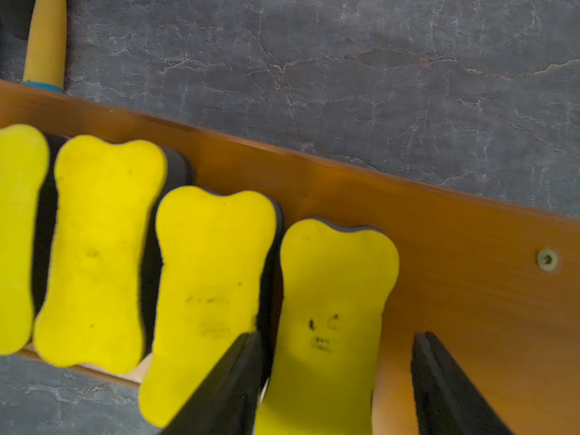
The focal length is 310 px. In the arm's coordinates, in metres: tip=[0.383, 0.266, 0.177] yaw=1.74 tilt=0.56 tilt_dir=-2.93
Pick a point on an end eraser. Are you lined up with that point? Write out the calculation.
End eraser: at (335, 272)
Where the gripper would land: (335, 354)
Gap right in the image ≈ 0.000 m
Gap up in the image ≈ 0.023 m
Image right, in the arm's axes = (cos(yaw), sin(yaw)) = (cos(1.74), sin(1.74)) = (-0.168, 0.986)
Image up, in the arm's axes = (-sin(yaw), cos(yaw)) = (-0.986, -0.168)
Move = gap right × image right + gap up × image up = 0.000 × (-0.168, 0.986) + 0.023 × (-0.986, -0.168) = (-0.023, -0.004) m
New position = tip + move = (0.383, 0.266) + (-0.023, -0.004) = (0.360, 0.262) m
Length of the move = √((-0.023)² + (-0.004)²) = 0.023 m
Lined up (within 0.02 m)? 0.023 ≥ 0.02, so no
